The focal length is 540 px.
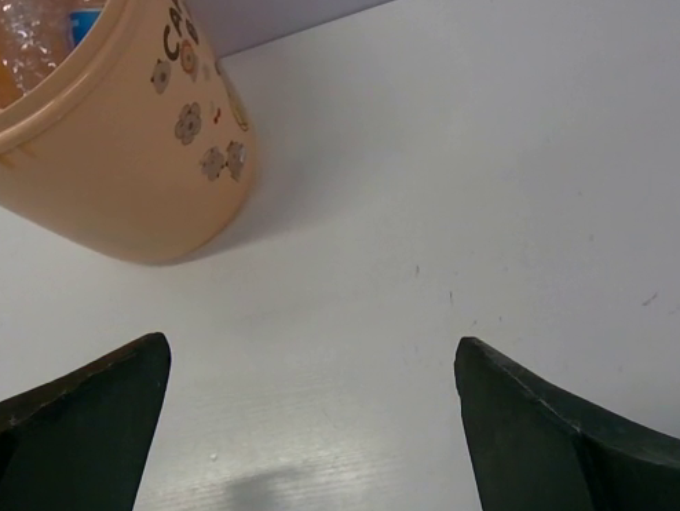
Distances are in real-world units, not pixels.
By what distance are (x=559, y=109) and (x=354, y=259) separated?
0.722ft

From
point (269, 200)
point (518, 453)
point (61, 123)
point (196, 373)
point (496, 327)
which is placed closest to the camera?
point (518, 453)

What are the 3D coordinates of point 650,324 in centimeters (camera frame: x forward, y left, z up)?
(39.9, -23.0, -5.1)

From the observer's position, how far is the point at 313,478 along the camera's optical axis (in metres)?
0.418

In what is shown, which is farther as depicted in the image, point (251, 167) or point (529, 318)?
point (251, 167)

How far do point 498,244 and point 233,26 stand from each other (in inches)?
13.59

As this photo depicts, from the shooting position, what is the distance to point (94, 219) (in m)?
0.407

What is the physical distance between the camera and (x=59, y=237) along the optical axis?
1.841 feet

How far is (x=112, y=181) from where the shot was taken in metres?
0.373

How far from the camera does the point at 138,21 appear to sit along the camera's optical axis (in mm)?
329

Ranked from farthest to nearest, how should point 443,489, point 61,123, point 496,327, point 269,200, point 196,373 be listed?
1. point 269,200
2. point 196,373
3. point 496,327
4. point 443,489
5. point 61,123

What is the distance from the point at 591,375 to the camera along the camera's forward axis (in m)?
0.397

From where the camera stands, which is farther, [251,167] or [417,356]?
[251,167]

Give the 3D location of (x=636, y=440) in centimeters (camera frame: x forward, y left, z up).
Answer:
(7.8, -4.4, -2.7)

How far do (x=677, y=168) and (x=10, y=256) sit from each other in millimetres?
642

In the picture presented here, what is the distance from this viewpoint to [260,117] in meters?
0.551

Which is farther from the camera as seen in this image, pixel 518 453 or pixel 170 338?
pixel 170 338

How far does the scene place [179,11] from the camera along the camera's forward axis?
0.388m

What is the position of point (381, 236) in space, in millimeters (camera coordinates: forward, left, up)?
(474, -36, 16)

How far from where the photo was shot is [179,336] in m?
0.489

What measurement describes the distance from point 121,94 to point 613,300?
375mm

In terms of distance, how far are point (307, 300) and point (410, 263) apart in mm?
95

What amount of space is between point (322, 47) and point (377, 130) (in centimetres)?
12.0
